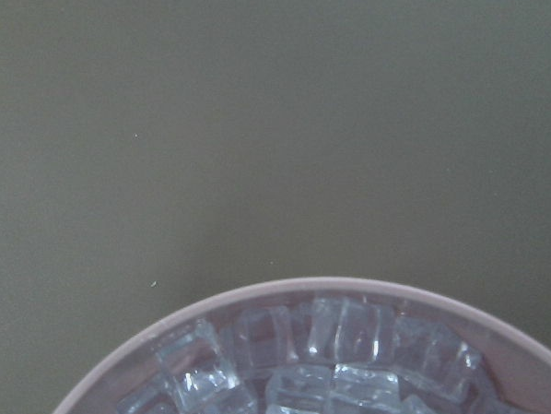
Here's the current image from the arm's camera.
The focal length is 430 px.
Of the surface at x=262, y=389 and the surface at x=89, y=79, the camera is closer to the surface at x=262, y=389.
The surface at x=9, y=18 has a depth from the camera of 247 millimeters.
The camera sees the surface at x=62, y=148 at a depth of 235 millimeters.
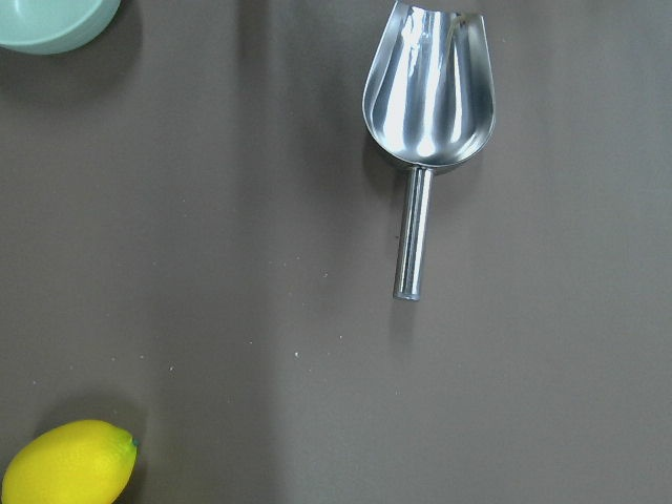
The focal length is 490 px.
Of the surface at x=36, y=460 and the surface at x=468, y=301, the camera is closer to the surface at x=36, y=460.
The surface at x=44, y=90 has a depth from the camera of 388 millimeters.
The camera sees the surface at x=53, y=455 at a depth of 319 millimeters.
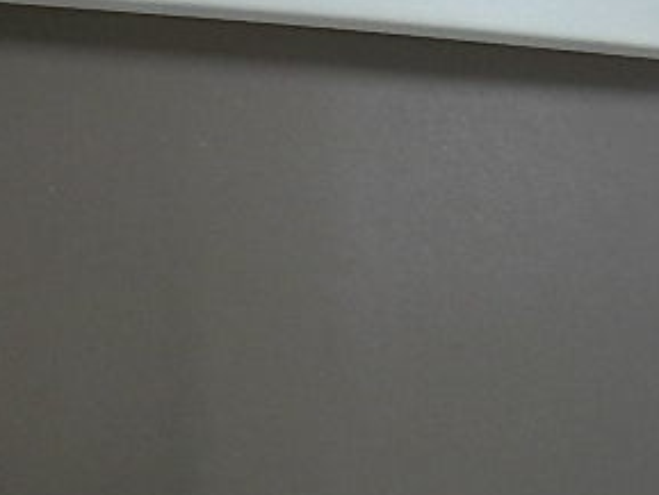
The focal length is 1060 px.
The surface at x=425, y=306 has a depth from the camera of 307 millimeters.
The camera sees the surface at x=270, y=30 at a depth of 336 millimeters.
